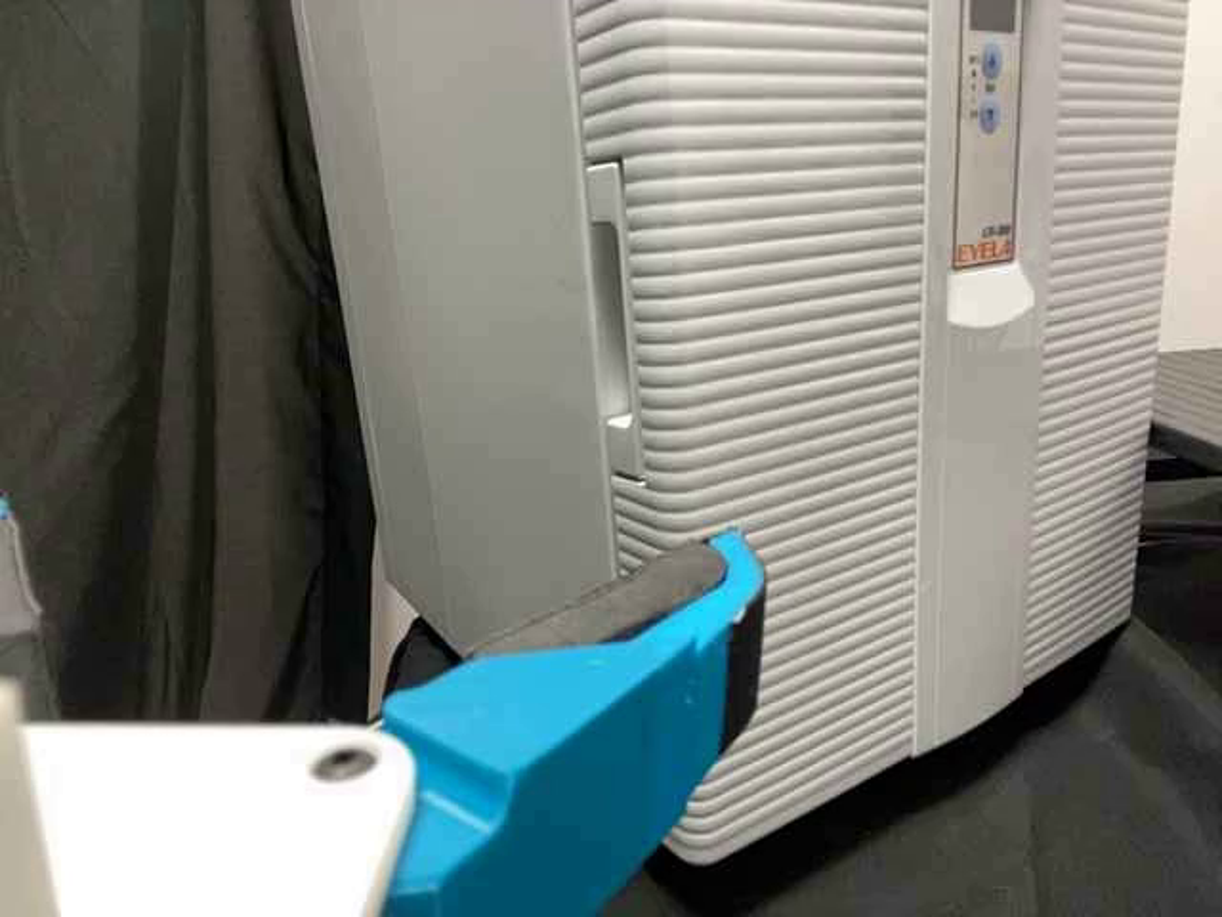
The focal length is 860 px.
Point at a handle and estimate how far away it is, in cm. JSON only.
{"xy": [604, 186], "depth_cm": 26.4}
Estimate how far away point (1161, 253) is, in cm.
40.3
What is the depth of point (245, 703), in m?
0.79
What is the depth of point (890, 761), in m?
0.36
